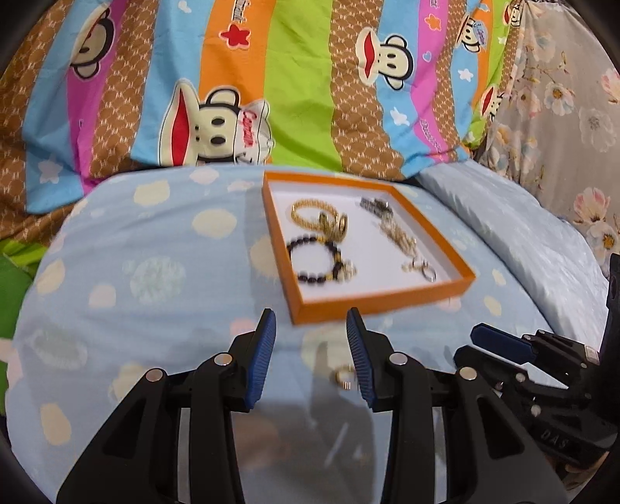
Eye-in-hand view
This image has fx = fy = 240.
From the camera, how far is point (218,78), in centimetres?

Roughly 32.5 cm from the viewpoint.

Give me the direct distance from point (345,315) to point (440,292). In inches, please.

About 4.2 in apart.

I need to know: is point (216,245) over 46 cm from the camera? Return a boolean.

False

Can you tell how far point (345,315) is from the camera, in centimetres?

I'd estimate 17.8 cm.

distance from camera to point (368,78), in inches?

18.5 in, roughly.

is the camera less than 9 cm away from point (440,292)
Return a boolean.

False

